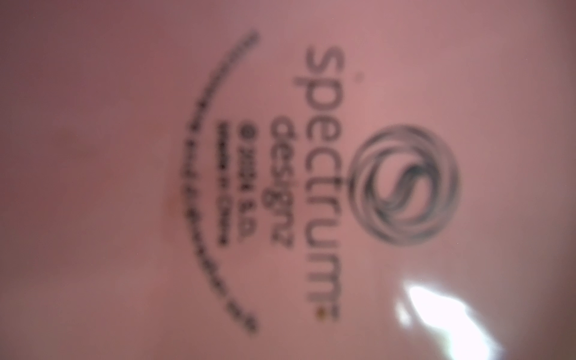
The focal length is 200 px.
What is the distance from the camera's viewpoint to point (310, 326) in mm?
88

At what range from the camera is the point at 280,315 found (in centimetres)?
7.0

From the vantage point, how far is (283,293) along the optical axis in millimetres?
81
